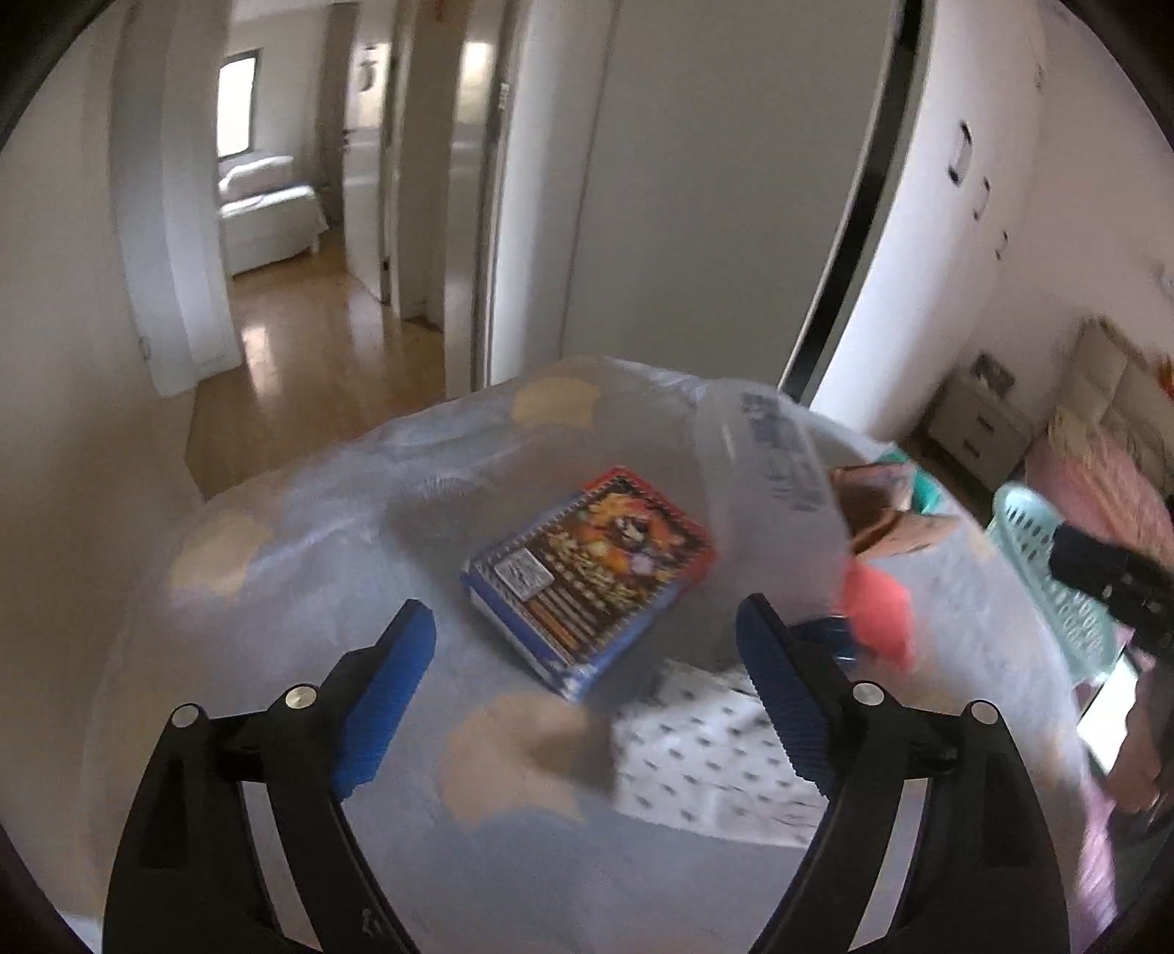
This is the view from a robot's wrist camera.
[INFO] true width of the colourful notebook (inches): 2.4
